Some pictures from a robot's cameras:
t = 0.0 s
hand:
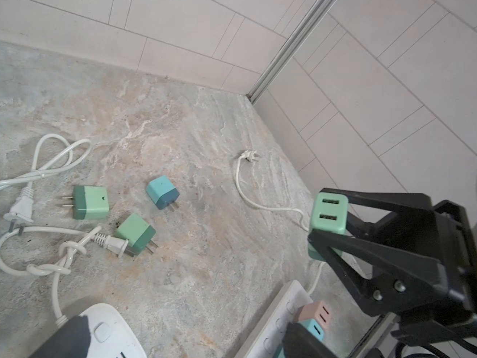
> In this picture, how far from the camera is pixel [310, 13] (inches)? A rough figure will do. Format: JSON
{"result_in": 32}
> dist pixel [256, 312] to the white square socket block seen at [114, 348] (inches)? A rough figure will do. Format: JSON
{"result_in": 10}
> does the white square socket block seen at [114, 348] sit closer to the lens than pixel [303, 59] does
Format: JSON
{"result": true}
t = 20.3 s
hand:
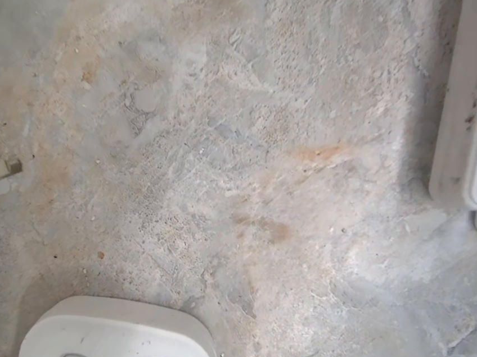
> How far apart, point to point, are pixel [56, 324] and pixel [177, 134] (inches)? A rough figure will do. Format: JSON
{"result_in": 4}
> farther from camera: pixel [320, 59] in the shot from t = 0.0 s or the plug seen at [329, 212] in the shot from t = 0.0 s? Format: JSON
{"result": "pixel [320, 59] in the shot from t = 0.0 s"}
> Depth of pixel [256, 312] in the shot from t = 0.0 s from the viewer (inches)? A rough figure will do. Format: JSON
{"result_in": 16}
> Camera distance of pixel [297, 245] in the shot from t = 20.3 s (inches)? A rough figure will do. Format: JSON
{"result_in": 8}
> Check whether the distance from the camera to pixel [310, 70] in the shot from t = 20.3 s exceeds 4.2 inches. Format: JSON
{"result": true}
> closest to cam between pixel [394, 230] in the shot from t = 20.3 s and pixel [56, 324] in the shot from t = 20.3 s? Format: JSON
{"result": "pixel [56, 324] in the shot from t = 20.3 s"}
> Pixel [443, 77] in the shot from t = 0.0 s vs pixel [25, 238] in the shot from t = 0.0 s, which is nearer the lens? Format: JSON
{"result": "pixel [25, 238] in the shot from t = 0.0 s"}
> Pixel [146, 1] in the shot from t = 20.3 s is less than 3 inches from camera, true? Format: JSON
{"result": false}
